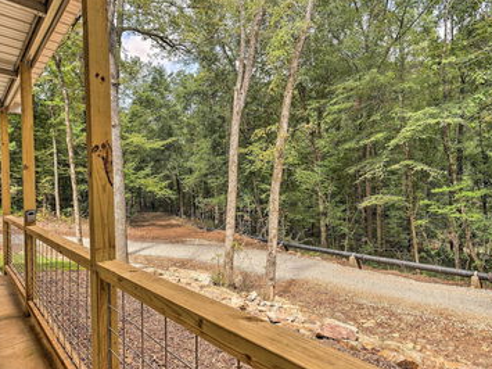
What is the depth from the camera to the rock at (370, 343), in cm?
407.8
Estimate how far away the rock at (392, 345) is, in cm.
409.6
